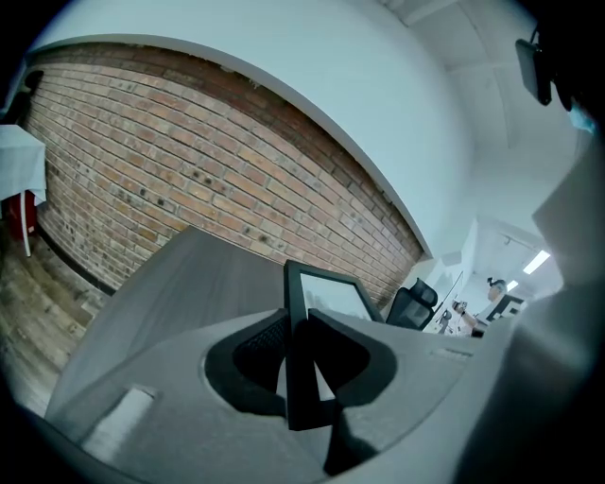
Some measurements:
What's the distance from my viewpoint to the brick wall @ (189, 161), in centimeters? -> 46.8 cm.
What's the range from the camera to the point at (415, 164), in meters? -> 0.652 m.
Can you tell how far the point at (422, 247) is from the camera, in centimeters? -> 125.0 cm.
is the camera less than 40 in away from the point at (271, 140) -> Yes.
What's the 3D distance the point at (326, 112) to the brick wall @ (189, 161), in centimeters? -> 59.4 cm.
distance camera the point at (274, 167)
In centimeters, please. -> 59.5 cm.
